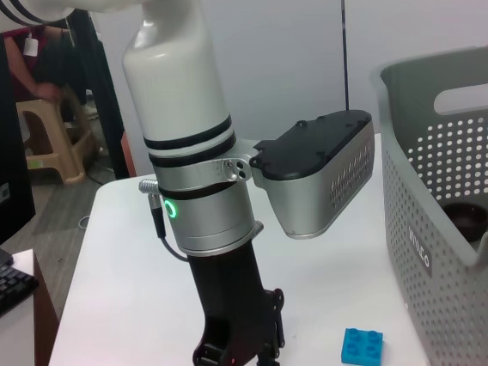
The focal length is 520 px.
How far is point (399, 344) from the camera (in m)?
0.444
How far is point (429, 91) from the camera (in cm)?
51.6
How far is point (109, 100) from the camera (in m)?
1.306
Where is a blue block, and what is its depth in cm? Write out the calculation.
Pixel: (363, 344)
Opposite edges: (342, 345), (382, 350)
Size in pixels = √((382 - 342)² + (350 - 345)²) = 40 px
Actual size ≈ 3.3 cm
Depth = focal length · actual size / size in pixels = 520 · 3.3 / 40 = 42.9 cm
